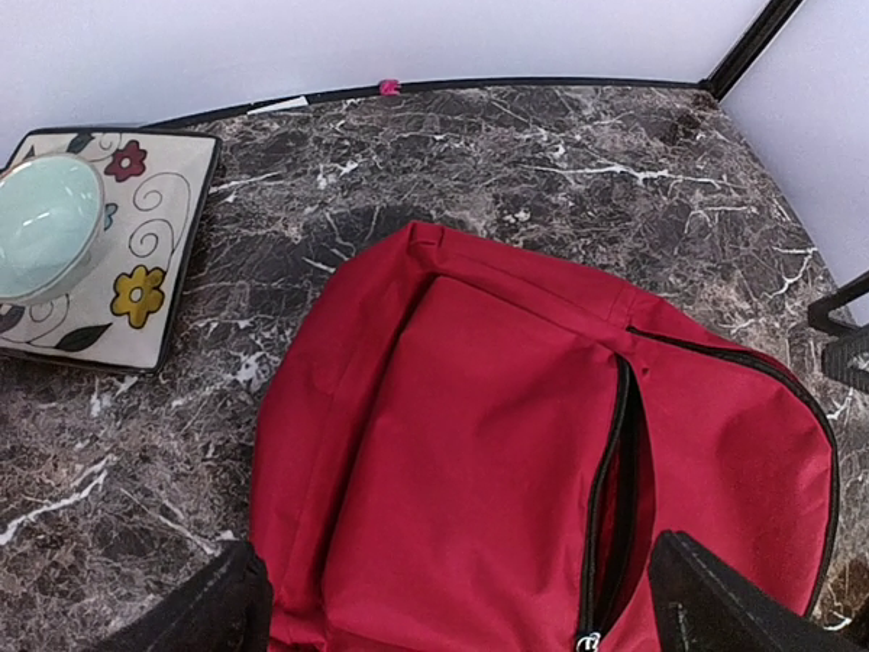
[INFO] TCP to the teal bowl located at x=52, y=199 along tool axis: 219 millimetres.
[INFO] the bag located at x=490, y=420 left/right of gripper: Right.
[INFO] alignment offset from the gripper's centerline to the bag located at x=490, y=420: Right: 21 millimetres, down: 101 millimetres.
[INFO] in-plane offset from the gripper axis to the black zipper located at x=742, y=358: Right: 228 millimetres, down: 92 millimetres.
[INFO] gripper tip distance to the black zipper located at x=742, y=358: 344 millimetres.
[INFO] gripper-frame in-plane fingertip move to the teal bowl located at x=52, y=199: Left: 294 millimetres, up: 46 millimetres.
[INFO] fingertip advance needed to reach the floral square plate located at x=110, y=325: 198 millimetres.
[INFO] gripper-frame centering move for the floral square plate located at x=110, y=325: Left: 242 millimetres, down: 44 millimetres.
